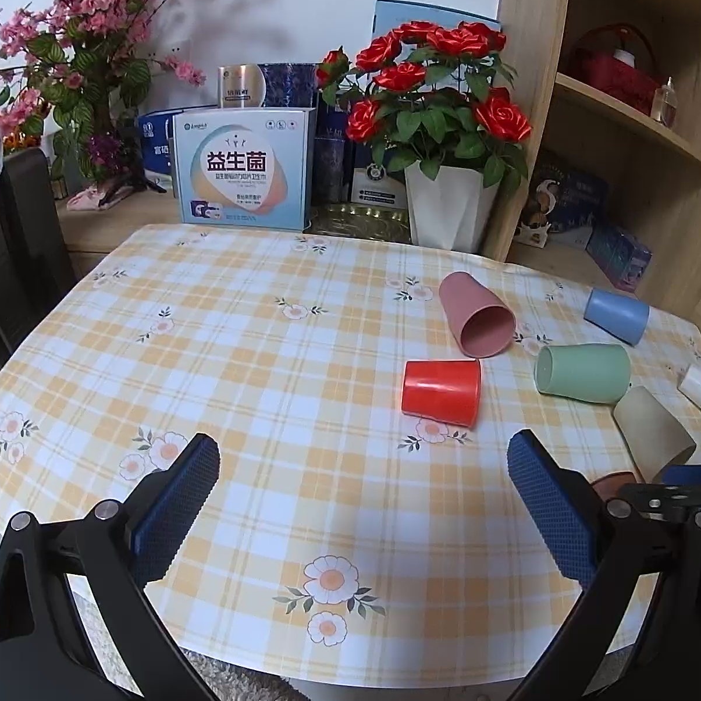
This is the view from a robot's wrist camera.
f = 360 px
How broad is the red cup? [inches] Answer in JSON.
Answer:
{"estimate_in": 2.6}
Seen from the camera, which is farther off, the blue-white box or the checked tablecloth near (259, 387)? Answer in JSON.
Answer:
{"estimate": "blue-white box"}
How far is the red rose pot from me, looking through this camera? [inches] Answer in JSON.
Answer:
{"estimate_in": 15.1}
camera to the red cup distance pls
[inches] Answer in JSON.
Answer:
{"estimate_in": 11.8}
